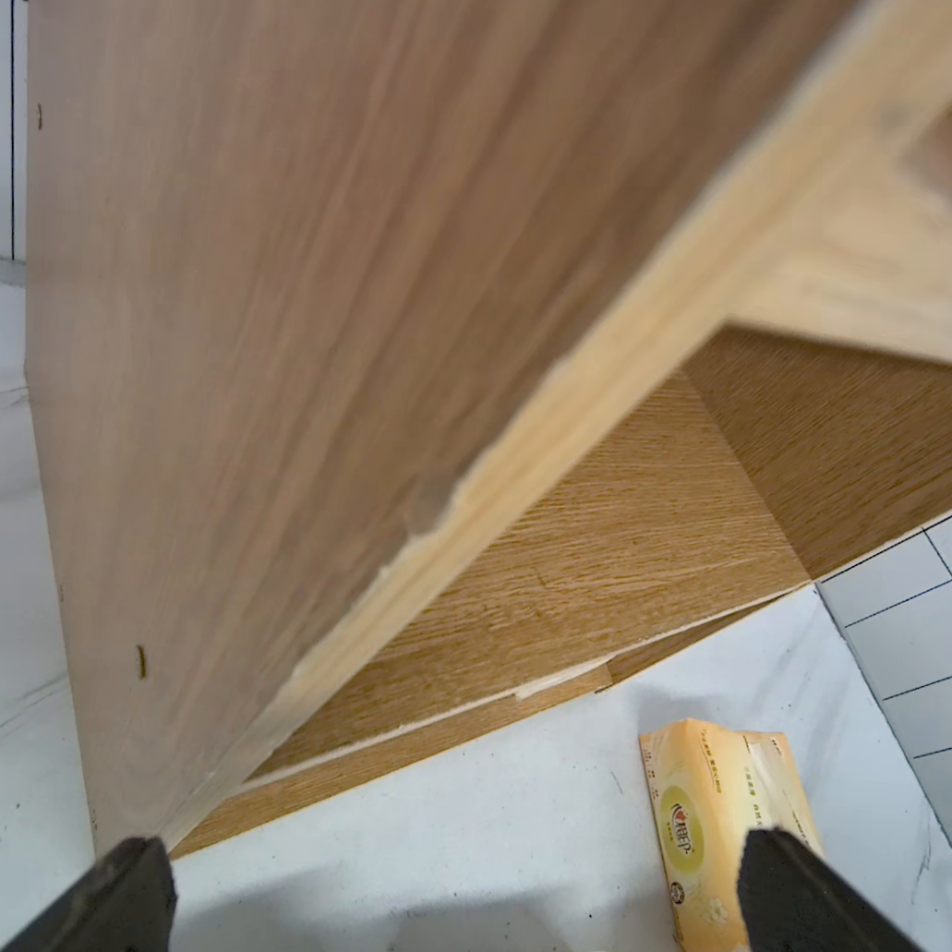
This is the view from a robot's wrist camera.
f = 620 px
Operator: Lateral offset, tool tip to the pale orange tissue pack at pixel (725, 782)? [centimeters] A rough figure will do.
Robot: 18 cm to the right
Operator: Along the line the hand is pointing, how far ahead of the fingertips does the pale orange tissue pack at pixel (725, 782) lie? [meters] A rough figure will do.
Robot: 0.21 m
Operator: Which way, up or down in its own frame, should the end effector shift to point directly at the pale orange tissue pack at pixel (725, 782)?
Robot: down
